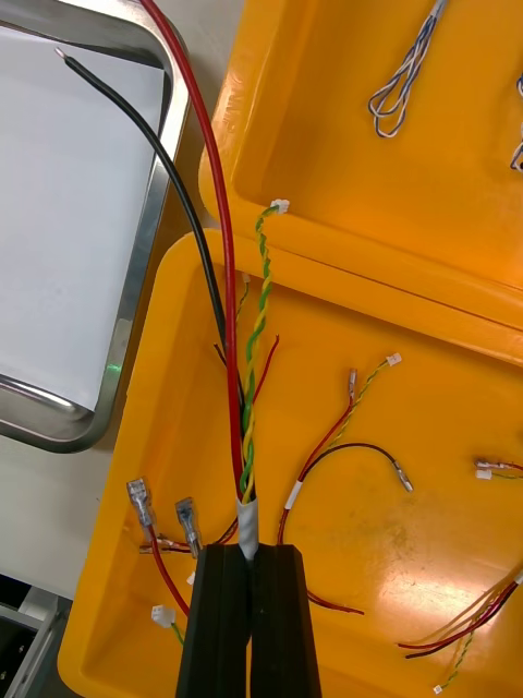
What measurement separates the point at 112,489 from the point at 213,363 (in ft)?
0.313

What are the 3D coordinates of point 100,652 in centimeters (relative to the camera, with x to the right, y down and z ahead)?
(-10.2, 20.5, 28.7)

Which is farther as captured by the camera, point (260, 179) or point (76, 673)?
point (76, 673)

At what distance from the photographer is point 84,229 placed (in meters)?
0.266

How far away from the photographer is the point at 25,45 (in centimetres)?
24.5

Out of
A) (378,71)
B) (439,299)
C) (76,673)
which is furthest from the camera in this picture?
(76,673)

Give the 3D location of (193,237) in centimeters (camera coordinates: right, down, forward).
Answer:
(-2.7, -5.1, 19.6)

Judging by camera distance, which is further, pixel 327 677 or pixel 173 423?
pixel 327 677

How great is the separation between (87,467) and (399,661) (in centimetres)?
27.2

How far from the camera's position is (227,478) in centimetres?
29.8

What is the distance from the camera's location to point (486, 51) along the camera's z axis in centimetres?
22.0

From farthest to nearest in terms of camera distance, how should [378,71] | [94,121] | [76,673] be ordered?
[76,673], [94,121], [378,71]

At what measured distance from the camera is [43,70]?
24.7cm

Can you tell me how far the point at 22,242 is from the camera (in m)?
0.273

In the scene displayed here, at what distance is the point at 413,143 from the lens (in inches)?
9.21

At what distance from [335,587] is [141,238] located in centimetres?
27.1

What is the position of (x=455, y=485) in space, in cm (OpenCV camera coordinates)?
(13.3, 8.9, 27.8)

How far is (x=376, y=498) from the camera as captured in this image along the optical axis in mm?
287

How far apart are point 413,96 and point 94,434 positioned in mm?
268

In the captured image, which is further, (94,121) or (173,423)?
(173,423)

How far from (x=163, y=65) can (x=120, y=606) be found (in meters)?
0.352

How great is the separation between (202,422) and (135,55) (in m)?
0.220

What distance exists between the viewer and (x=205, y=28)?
23.6cm
